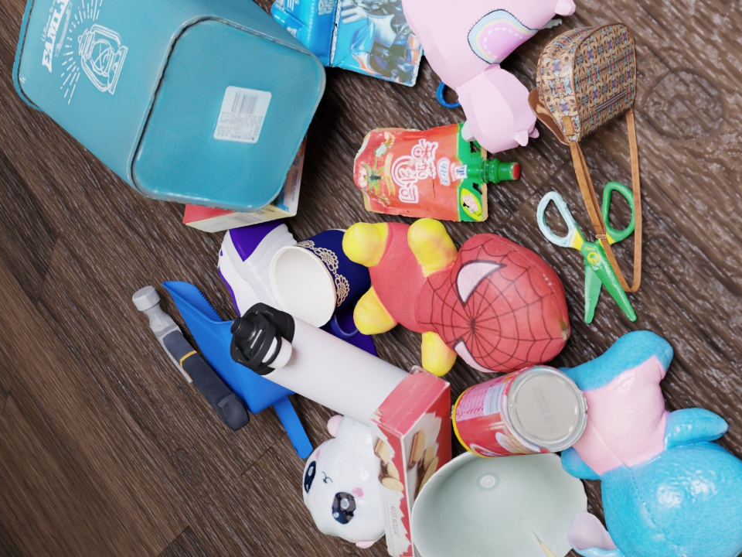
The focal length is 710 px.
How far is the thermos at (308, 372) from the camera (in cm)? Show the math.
Edges: (232, 324), (386, 398)
Actual size across the view ≈ 16.5 cm
Size in pixels = √((386 − 232)² + (398 − 324)²) = 171 px
Depth = focal length × actual size ÷ size in pixels = 710 × 16.5 ÷ 171 = 68.5 cm
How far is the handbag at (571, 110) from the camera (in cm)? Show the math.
Edges: (613, 23), (625, 291)
Actual size across the view ≈ 19.5 cm
Size in pixels = √((625 − 613)² + (291 − 23)²) = 268 px
Depth = focal length × actual size ÷ size in pixels = 710 × 19.5 ÷ 268 = 51.7 cm
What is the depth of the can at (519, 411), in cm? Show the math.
Edges: (452, 417), (587, 407)
Actual size across the view ≈ 11.2 cm
Size in pixels = √((587 − 452)² + (417 − 407)²) = 135 px
Depth = focal length × actual size ÷ size in pixels = 710 × 11.2 ÷ 135 = 58.9 cm
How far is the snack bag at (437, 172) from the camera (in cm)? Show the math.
Edges: (354, 164), (521, 173)
Actual size across the view ≈ 15.0 cm
Size in pixels = √((521 − 354)² + (173 − 164)²) = 167 px
Depth = focal length × actual size ÷ size in pixels = 710 × 15.0 ÷ 167 = 63.8 cm
